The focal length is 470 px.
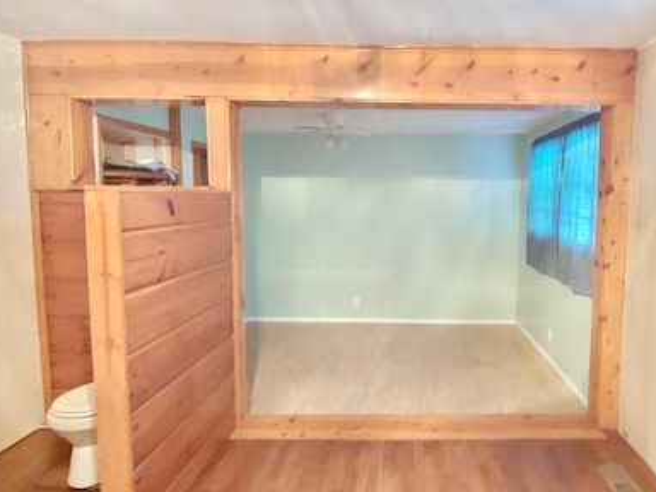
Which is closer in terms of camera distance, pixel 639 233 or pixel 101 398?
pixel 101 398

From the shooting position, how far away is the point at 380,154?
5.42m

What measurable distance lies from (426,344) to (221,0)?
11.8ft

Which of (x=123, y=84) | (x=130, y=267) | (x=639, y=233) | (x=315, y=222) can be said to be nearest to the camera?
(x=130, y=267)

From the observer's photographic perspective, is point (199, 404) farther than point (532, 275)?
No

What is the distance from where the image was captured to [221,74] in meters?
2.71

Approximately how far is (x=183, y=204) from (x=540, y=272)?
3.31m

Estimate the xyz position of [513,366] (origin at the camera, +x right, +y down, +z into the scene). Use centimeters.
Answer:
(163, 106, 394)

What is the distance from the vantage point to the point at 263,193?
5751 mm

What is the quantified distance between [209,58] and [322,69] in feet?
2.03

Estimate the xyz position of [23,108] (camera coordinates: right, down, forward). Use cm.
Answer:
(-164, -76, 287)

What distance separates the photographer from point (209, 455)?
8.48 ft

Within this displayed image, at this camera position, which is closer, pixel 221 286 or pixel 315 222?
pixel 221 286

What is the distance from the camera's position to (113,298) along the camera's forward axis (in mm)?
1875

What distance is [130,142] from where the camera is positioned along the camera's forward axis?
3.83 m

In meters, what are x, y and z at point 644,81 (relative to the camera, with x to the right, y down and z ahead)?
(1.68, -0.88, 2.28)

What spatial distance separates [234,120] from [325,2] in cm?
101

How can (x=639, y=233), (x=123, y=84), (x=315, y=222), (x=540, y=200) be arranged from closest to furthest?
1. (x=639, y=233)
2. (x=123, y=84)
3. (x=540, y=200)
4. (x=315, y=222)

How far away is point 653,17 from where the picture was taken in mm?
1928

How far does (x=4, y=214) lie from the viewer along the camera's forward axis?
2767 mm

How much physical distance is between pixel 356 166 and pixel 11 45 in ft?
11.0

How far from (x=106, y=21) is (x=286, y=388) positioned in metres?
2.56

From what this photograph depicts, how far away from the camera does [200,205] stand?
2435 millimetres
